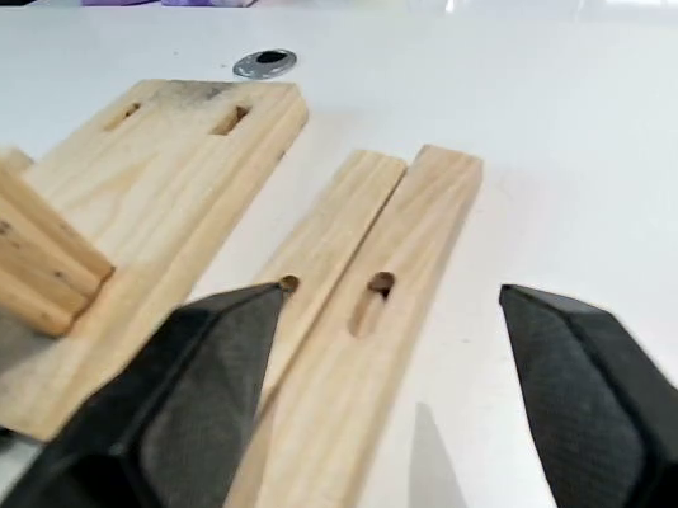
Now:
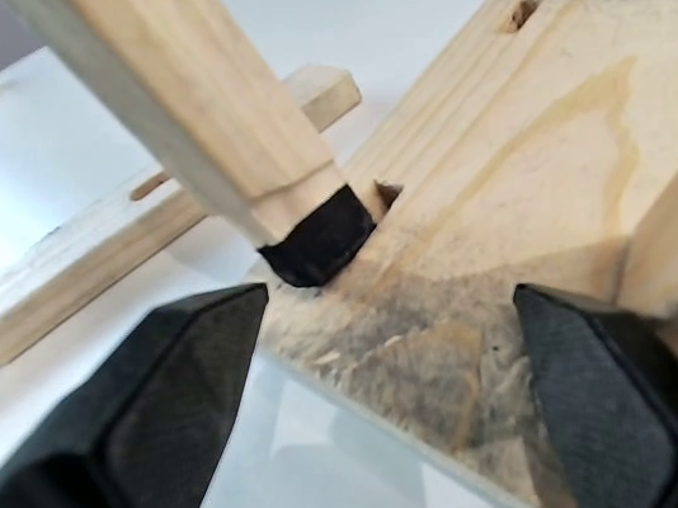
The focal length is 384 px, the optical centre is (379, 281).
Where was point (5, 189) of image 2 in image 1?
out of view
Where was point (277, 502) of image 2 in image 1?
out of view
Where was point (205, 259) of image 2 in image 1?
out of view
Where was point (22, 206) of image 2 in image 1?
out of view
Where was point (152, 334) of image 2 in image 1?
on the gripper
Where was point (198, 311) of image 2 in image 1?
on the gripper
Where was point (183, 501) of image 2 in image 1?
on the gripper
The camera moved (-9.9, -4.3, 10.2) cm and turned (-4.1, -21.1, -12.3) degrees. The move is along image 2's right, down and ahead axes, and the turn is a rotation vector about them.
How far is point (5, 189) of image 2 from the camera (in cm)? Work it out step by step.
Match in image 1: out of view, so can't triangulate
Depth ≈ 27.5 cm
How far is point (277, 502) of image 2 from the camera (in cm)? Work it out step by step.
Match in image 1: out of view, so can't triangulate
Depth ≈ 10.5 cm
